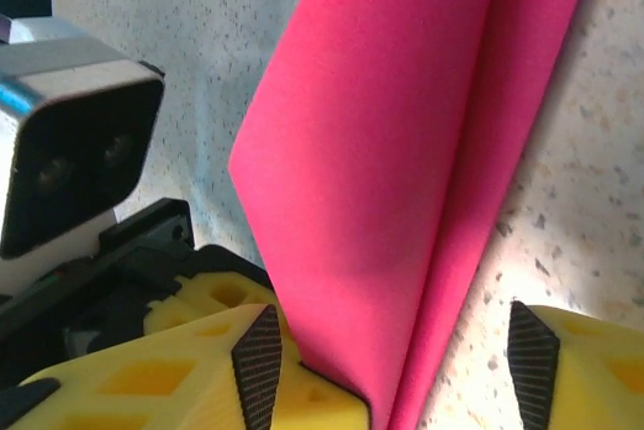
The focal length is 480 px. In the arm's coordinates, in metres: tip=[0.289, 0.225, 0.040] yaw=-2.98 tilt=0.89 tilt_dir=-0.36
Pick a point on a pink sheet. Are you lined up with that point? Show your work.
Pink sheet: at (379, 143)
Spot straight below the gripper: (496, 287)
Offset right in the picture ≈ -0.005 m
Offset up in the picture ≈ 0.036 m
Picture right, in the arm's axes = (cos(yaw), sin(yaw)) = (cos(-2.98), sin(-2.98)) = (-0.987, -0.161)
Picture up, in the arm's axes = (-sin(yaw), cos(yaw)) = (0.161, -0.987)
Move = offset right * picture right + offset up * picture up = -0.005 * (-0.987, -0.161) + 0.036 * (0.161, -0.987) = (0.011, -0.035) m
Target = tip + move = (0.289, 0.225) + (0.011, -0.035) = (0.300, 0.190) m
Distance to move = sqrt(0.011^2 + (-0.035)^2) = 0.037 m
Lined up (within 0.02 m)? 0.037 >= 0.02, so no
